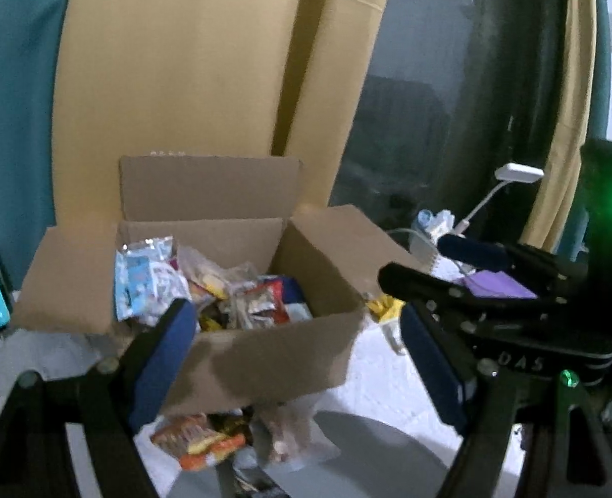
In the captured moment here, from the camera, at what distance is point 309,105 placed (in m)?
0.393

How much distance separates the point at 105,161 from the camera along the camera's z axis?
32.3cm

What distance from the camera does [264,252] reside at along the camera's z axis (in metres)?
0.526

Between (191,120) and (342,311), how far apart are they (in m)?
0.310

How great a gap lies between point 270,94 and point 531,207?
99.3 centimetres

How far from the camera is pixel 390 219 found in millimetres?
909

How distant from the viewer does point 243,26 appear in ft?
1.007

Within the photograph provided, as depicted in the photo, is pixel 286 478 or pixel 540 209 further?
pixel 540 209

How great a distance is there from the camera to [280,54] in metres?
0.363

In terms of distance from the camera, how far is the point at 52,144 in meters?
0.273

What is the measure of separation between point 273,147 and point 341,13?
22.5 cm

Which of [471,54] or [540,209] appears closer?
[471,54]

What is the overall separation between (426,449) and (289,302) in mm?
285

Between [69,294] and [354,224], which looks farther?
[354,224]

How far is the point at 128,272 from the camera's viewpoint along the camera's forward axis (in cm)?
30.6

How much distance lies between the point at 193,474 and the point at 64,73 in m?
0.459

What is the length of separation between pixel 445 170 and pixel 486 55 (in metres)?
0.394

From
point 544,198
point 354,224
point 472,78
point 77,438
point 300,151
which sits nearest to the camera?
point 77,438

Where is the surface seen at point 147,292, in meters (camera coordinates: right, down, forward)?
(-0.161, 0.047, 0.286)

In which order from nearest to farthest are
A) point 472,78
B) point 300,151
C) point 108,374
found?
point 108,374 → point 300,151 → point 472,78

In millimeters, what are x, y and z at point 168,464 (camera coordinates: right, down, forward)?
(-136, 226, 238)

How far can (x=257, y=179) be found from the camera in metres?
0.438

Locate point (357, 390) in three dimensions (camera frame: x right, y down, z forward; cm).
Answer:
(7.1, 19.2, 38.6)
